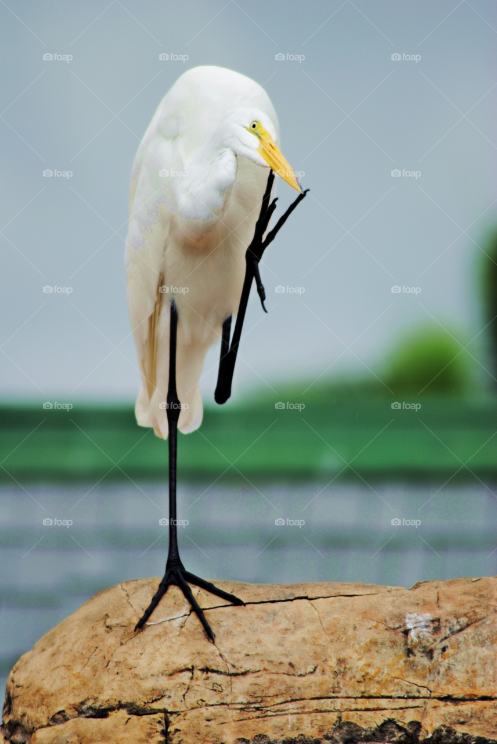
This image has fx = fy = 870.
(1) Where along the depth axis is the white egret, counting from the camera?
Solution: 1.04 m.
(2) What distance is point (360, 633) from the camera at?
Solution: 0.90 m.
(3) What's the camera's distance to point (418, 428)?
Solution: 1.48 m.
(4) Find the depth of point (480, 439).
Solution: 1.49 m.
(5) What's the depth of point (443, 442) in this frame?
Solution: 1.48 m.
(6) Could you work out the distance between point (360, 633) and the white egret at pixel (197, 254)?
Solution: 0.47 m.
